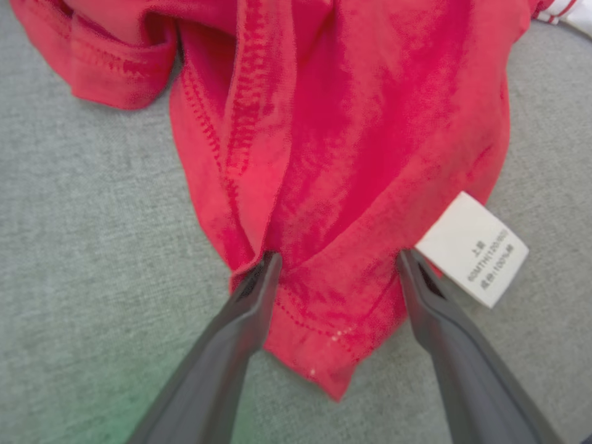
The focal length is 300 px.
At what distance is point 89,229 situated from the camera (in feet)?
0.311

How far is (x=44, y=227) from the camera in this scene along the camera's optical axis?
0.310 ft

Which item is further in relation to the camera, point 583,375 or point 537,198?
point 537,198

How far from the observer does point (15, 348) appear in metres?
0.082

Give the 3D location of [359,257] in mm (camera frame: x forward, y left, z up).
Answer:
(100, -22, -12)

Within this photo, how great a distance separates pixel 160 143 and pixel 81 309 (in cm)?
5.6

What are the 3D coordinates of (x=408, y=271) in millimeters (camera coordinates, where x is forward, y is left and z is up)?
(87, -34, -15)

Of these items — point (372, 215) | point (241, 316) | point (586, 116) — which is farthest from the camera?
point (586, 116)

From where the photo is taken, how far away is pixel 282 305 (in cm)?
9.5

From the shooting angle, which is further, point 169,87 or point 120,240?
point 169,87

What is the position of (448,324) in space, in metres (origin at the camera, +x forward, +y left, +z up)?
(0.068, -0.037, -0.025)

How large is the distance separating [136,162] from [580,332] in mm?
165

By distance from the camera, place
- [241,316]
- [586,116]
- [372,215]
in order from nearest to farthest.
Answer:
[241,316] → [372,215] → [586,116]

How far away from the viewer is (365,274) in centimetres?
9.9

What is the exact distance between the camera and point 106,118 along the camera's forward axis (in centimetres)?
11.1

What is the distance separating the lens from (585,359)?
0.090m

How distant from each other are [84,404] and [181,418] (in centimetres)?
4.0

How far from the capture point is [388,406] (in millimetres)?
85

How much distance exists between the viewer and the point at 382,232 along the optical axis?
0.102 metres

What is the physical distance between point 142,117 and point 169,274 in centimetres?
5.8

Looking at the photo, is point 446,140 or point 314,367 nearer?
point 314,367

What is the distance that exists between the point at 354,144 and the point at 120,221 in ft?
0.265
